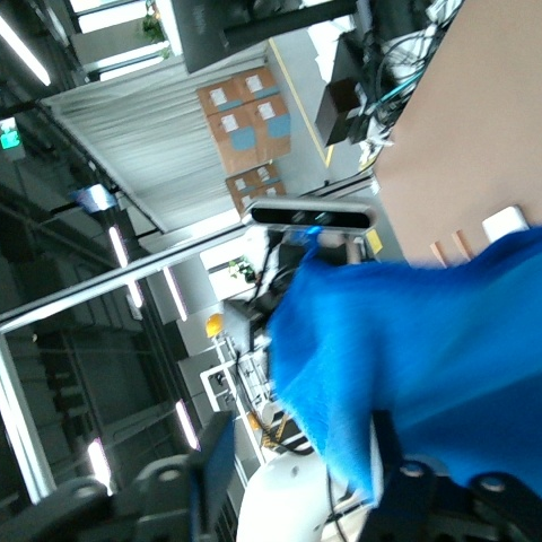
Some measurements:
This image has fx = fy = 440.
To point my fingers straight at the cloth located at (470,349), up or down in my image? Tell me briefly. Should be up.
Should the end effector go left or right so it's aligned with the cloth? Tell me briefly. right
